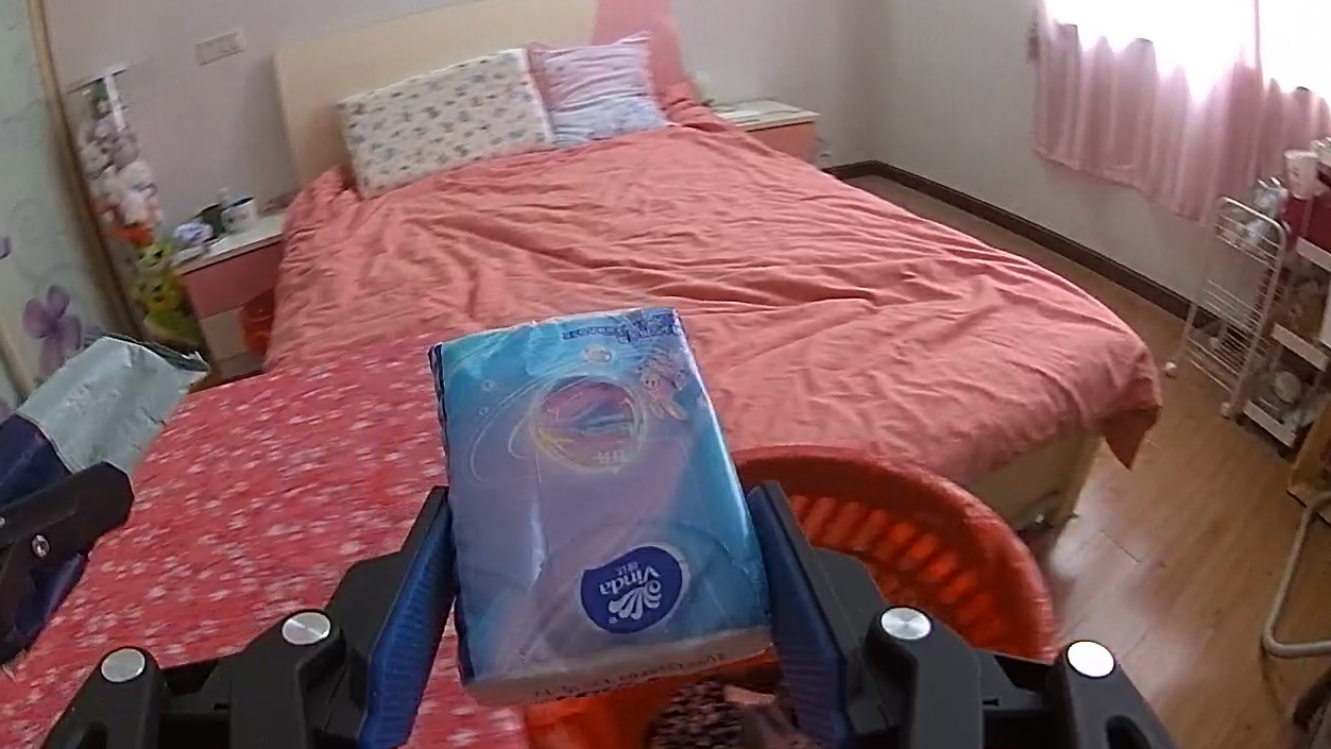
**Question:** To look directly at the orange plastic basket near (938, 552), should a person sharing the camera's viewpoint turn right or left?
**Answer:** Right

**Question:** Say someone nudges the red flowered cloth near (277, 480) straight toward the middle of the picture. Would it slide left or right?
**Answer:** Right

